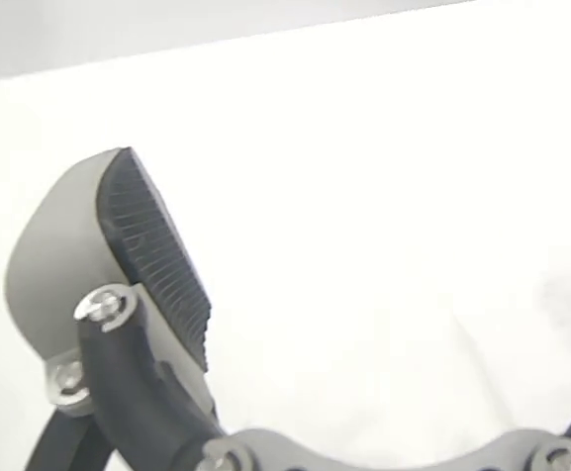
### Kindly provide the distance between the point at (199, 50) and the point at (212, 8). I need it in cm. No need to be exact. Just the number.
152

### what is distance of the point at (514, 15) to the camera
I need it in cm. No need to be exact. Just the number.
53

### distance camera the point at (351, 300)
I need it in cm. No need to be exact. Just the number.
32

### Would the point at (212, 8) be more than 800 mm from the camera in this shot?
Yes

